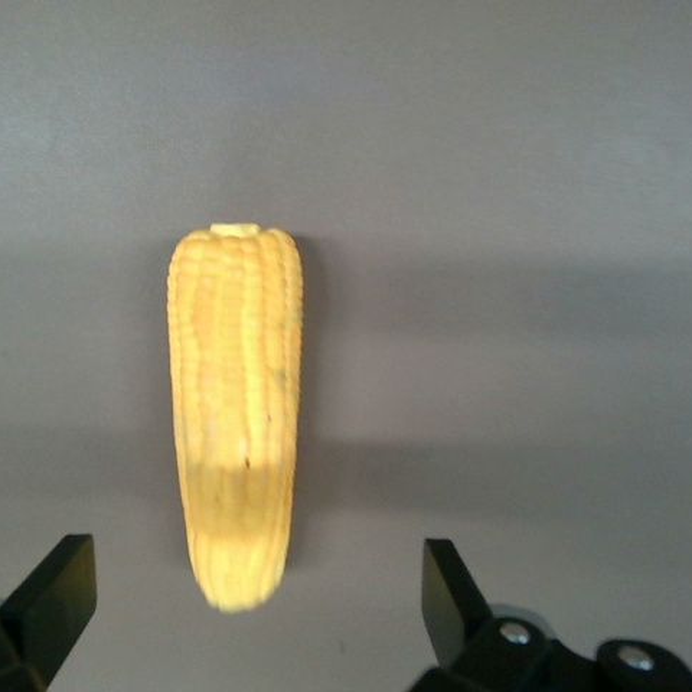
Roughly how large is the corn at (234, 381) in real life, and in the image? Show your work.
Actual span: about 15.4 cm
Endpoints: (234, 225), (234, 610)
Span in the image = 610 - 225 = 385 px
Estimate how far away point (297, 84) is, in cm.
21.6
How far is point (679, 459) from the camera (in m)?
0.245
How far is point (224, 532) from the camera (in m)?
0.214
